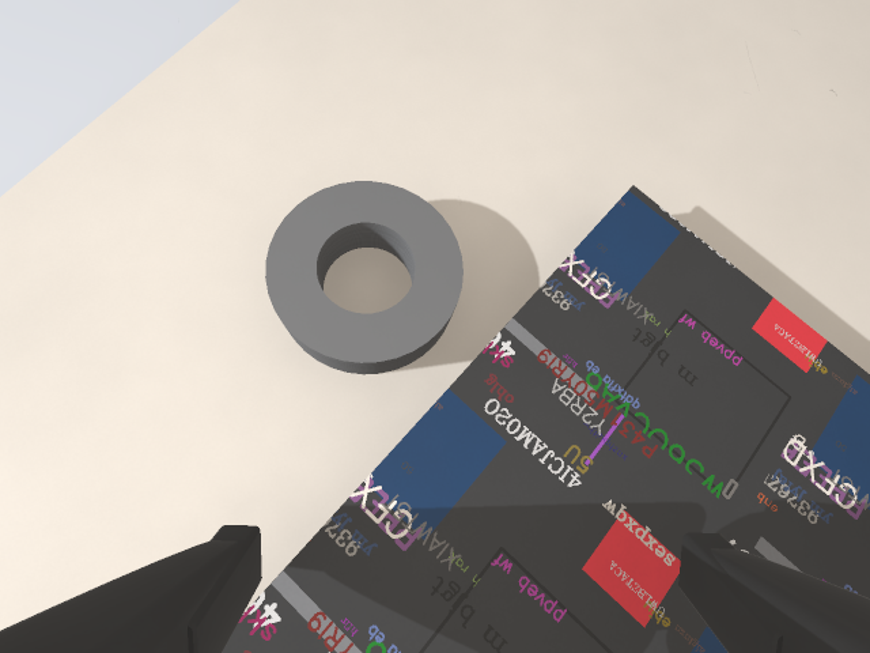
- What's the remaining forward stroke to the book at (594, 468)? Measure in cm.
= 2.7
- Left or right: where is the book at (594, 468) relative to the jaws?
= right
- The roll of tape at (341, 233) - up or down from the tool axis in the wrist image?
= up
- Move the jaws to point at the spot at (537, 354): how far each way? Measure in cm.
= 2.3 to the right, then 4.2 up
